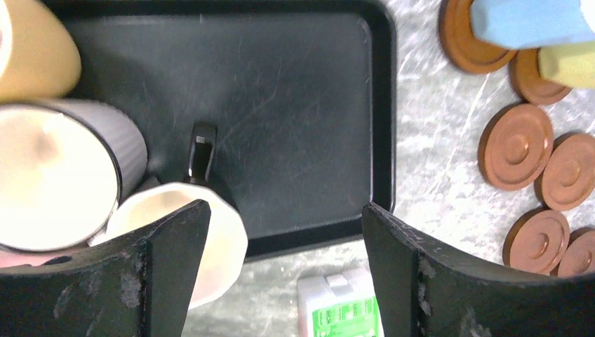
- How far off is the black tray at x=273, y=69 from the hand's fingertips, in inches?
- approx. 6.9 inches
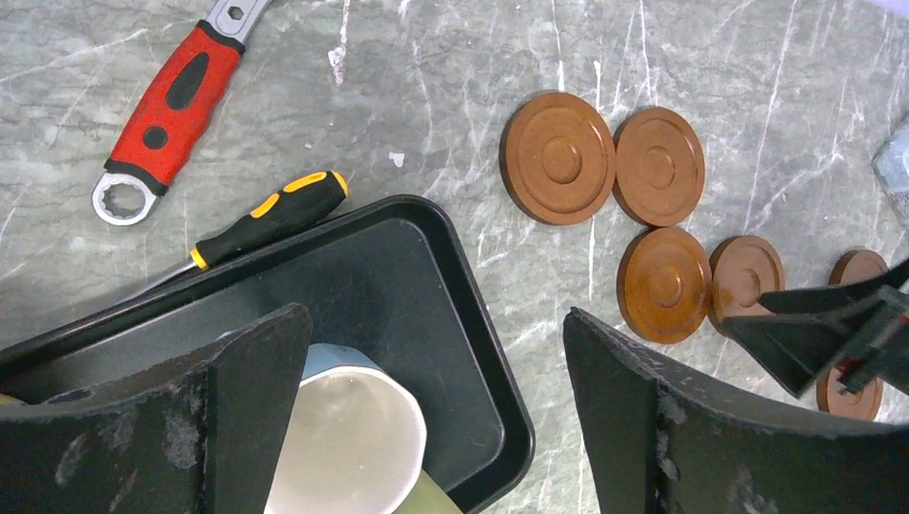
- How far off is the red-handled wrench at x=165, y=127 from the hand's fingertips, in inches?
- approx. 9.0 inches
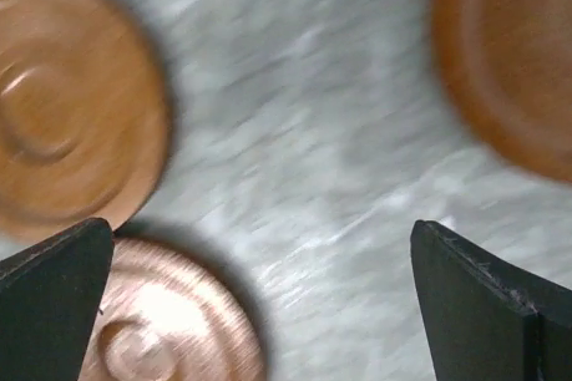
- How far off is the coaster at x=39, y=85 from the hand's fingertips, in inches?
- approx. 4.6 inches
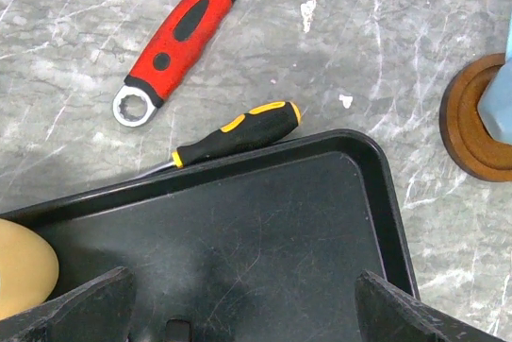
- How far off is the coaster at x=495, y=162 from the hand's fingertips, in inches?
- approx. 11.7 inches
